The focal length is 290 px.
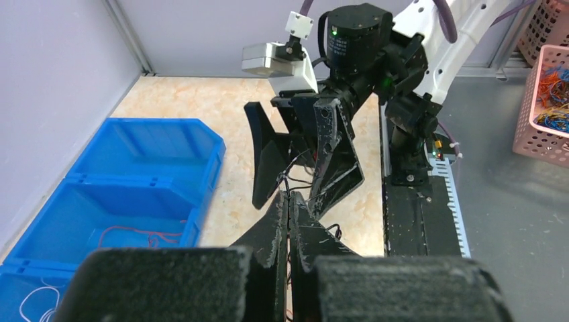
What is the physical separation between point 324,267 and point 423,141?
23.58 inches

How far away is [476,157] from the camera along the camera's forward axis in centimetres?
58.5

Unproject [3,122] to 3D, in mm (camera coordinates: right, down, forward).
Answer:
(-562, -76, 565)

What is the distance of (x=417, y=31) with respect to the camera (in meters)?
0.358

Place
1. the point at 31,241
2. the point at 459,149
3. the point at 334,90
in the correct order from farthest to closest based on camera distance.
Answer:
the point at 459,149 > the point at 31,241 > the point at 334,90

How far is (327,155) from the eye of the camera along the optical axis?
0.274 m

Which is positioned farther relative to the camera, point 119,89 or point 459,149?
point 119,89

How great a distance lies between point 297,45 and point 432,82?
29.6 cm

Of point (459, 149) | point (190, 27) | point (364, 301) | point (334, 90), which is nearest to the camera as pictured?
point (364, 301)

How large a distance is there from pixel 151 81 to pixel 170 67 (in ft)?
0.321

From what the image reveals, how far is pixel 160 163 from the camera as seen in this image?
0.651 meters

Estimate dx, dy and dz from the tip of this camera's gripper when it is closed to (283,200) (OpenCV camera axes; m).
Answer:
(-0.003, -0.002, -0.020)

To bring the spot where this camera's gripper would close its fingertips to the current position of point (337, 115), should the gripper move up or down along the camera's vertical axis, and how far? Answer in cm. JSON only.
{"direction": "up", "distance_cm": 6.1}

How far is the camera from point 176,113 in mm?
762

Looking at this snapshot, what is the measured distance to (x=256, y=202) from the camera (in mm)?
336

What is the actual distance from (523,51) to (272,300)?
0.999 metres

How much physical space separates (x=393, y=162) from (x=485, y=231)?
0.642 ft

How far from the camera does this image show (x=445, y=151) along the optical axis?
0.598m

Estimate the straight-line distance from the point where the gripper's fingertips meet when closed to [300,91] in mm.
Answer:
177

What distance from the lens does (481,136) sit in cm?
61.7

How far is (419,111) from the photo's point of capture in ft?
1.580

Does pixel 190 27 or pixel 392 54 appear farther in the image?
pixel 190 27

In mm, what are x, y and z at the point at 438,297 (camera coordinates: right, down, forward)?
(16, 15, 31)

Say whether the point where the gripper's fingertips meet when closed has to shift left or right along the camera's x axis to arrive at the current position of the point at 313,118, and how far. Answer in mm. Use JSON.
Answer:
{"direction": "right", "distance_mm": 25}

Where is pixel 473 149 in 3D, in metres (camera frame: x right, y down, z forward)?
(0.383, -0.023, 0.597)

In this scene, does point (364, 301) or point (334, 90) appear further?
point (334, 90)

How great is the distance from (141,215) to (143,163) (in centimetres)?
14.2
